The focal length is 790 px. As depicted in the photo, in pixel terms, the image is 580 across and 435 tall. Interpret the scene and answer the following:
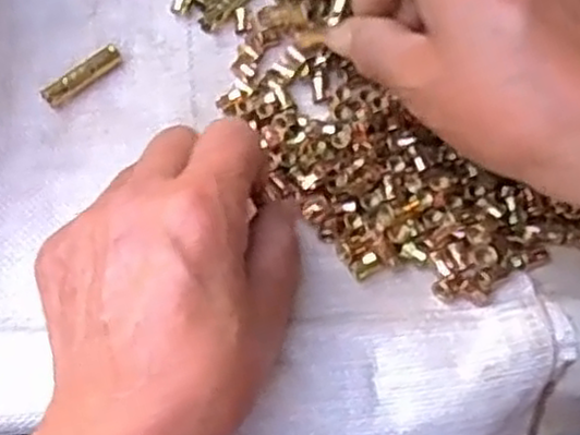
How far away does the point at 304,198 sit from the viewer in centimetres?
33.2

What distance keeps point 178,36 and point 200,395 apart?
7.39 inches

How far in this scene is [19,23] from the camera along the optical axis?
35.1cm

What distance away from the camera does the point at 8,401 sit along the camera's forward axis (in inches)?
11.43

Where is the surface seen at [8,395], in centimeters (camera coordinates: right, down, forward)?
(-10.8, 6.7, 29.1)

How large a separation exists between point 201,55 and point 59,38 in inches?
2.61

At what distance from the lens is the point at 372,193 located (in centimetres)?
33.5

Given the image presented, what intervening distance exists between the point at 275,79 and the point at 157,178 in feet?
0.35

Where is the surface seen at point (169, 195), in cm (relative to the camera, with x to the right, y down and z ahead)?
(-4.1, -0.7, 25.7)

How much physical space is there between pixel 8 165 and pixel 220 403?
14.8 centimetres

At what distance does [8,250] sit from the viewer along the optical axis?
1.016 feet

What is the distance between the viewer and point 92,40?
356mm

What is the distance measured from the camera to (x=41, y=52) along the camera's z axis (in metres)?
0.35

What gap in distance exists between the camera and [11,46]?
34.6 cm

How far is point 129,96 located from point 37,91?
0.134 feet

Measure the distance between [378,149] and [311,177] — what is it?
30 millimetres

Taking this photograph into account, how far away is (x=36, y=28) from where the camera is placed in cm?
35.2

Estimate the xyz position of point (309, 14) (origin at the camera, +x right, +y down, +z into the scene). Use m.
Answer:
(0.007, -0.093, 0.364)
